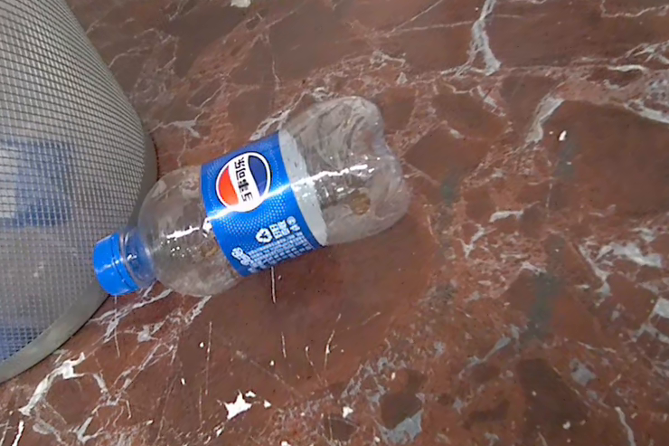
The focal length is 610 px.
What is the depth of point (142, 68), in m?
0.461
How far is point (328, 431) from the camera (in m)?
0.257
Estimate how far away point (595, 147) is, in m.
0.283
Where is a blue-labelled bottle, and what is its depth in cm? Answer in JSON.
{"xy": [313, 190], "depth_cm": 26.7}
